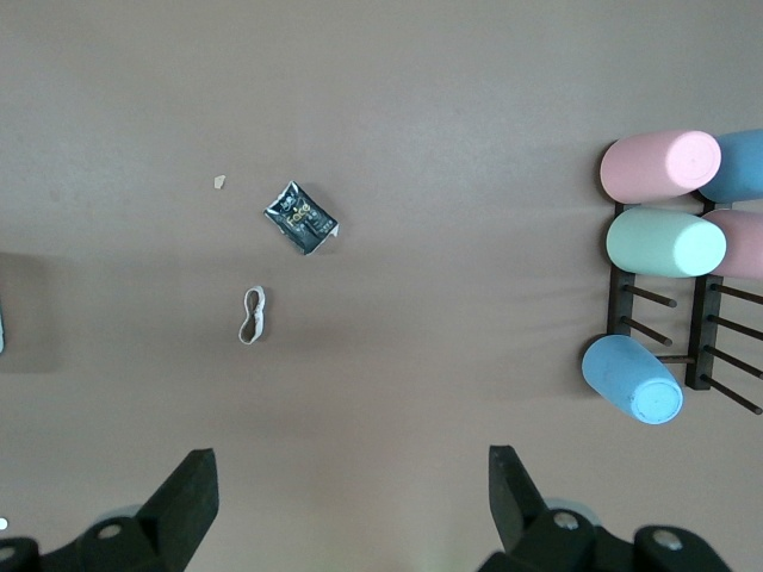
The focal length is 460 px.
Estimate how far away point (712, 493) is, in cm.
63.0
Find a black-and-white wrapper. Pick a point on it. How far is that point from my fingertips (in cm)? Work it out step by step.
Where the fingertips would meet: pixel (354, 455), depth ≈ 16.4 cm
Black-and-white wrapper: pixel (299, 216), depth ≈ 54.2 cm
Ahead = object depth − fingertip depth = 54.2 − 16.4 = 37.8 cm
Right of the fingertips ≈ -8.8 cm
Down from the fingertips ≈ -14.4 cm
Total distance = √(ahead² + right² + down²) = √(37.8² + (-8.8)² + (-14.4)²) = 41.4 cm
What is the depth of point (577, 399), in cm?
60.6
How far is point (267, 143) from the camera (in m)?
0.546
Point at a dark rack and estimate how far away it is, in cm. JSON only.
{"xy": [701, 334], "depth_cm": 56.8}
